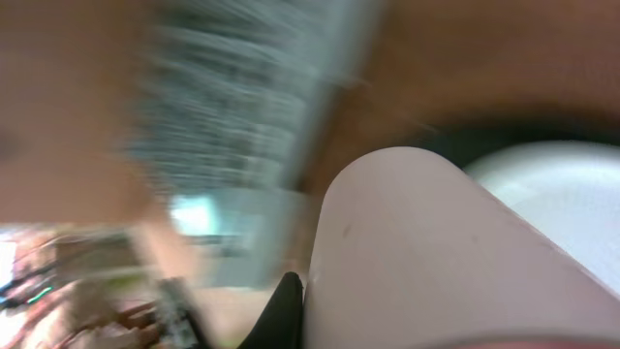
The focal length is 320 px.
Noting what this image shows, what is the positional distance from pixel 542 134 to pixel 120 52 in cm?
83.5

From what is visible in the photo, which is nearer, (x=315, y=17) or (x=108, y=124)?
(x=315, y=17)

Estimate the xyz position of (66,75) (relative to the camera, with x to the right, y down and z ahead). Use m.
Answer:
(-0.538, -0.221, 0.696)

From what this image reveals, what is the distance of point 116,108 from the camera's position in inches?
30.76

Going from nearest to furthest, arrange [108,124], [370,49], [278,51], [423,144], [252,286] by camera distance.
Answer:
1. [423,144]
2. [278,51]
3. [370,49]
4. [252,286]
5. [108,124]

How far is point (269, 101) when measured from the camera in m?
0.351

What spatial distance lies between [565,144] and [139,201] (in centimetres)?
97.1

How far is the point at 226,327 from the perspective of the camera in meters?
0.534

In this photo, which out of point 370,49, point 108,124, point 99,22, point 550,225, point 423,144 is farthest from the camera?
point 108,124

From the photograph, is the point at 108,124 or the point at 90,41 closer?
the point at 90,41

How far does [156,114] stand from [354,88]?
0.449m

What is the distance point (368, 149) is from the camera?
0.361 meters

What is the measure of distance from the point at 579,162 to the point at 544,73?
81mm

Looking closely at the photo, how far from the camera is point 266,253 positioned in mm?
434

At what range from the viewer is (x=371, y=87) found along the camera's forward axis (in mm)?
367

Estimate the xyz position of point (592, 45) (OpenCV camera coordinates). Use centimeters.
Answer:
(20.9, -9.4, 22.9)

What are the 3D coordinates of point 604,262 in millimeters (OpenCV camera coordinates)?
(200, 59, 210)

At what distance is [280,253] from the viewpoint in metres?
0.448

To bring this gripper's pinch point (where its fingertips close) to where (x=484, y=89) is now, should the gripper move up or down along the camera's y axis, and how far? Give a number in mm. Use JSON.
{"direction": "up", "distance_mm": 110}

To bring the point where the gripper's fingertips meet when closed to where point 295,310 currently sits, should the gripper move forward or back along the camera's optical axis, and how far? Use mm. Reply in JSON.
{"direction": "back", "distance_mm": 25}

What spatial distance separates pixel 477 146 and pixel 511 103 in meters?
0.044

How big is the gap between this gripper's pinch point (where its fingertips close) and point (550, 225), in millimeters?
227

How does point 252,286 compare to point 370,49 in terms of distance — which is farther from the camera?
point 252,286

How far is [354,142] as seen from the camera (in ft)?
1.239

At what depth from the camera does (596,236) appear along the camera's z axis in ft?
0.700

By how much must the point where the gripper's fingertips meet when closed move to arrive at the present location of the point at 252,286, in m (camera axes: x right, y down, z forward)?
(-0.077, 0.123, 0.348)

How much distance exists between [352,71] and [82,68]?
0.658 meters
